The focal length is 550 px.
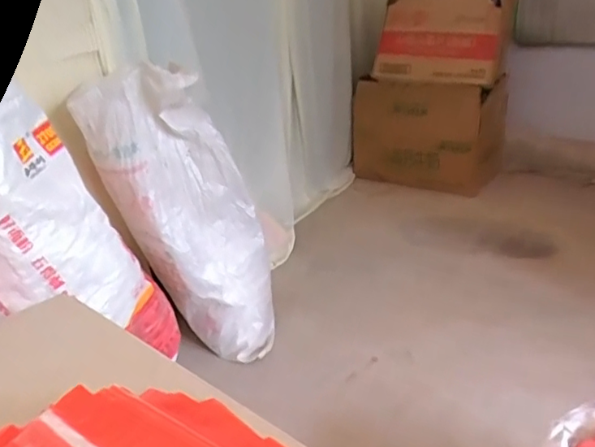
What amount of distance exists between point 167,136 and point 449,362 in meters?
0.81

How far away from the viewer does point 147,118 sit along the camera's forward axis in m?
1.10

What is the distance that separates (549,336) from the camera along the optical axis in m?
1.30

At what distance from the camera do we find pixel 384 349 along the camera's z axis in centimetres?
132.1

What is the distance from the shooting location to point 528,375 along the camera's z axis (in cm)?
124.2

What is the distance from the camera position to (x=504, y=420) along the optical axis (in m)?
1.12

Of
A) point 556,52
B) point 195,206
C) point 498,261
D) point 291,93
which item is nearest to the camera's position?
point 195,206

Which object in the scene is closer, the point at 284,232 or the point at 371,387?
the point at 371,387

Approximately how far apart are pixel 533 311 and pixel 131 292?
39.19 inches

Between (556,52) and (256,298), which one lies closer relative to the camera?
(256,298)

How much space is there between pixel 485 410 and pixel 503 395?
2.78 inches

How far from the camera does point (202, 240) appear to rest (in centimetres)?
123.6

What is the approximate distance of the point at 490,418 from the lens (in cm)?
112.7

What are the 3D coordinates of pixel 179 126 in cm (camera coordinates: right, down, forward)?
(-24.9, -20.5, 116.6)

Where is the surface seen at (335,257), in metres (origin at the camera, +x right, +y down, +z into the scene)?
(0.128, 0.114, 1.861)

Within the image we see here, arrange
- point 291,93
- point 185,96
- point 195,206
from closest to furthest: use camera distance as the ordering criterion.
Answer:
point 185,96, point 195,206, point 291,93

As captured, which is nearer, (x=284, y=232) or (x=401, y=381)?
(x=401, y=381)

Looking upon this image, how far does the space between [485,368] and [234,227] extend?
2.161 feet

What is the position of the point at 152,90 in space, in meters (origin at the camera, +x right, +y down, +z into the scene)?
(-0.282, -0.257, 1.070)

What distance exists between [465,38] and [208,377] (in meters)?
1.39

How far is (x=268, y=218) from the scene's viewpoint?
71.31 inches

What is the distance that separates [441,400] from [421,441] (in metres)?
0.11

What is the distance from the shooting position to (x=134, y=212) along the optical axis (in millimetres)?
1192
